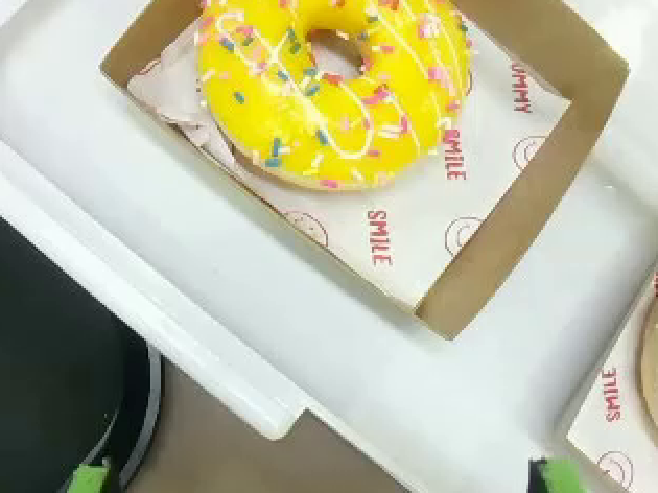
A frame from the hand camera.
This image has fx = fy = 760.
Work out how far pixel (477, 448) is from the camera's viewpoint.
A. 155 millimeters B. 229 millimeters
B.
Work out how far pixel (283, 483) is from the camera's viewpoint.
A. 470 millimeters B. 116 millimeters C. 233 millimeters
C.
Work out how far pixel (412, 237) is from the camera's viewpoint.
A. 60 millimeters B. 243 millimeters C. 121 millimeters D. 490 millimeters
B.
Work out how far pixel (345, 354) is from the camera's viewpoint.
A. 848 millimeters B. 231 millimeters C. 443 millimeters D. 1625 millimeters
B.
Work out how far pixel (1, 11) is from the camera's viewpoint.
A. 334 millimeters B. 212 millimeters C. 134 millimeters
B.
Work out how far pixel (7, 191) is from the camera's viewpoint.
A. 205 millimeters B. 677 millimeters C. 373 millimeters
A.
